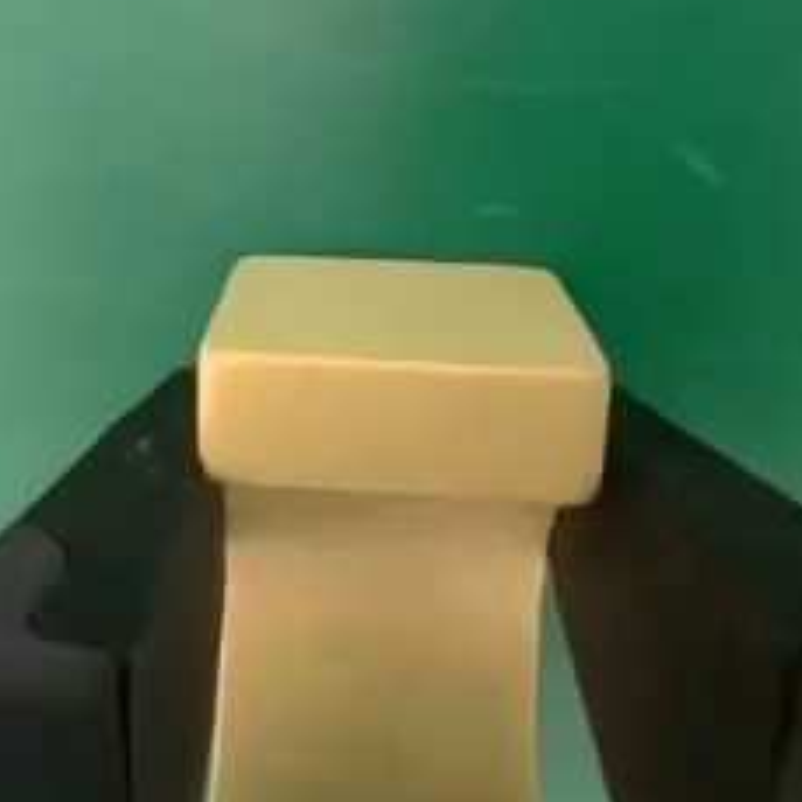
What is the depth value of the yellow-green block?
It's about 8.2 centimeters away.
How wide is the yellow-green block from the gripper's point of view?
It measures about 3.0 centimeters.
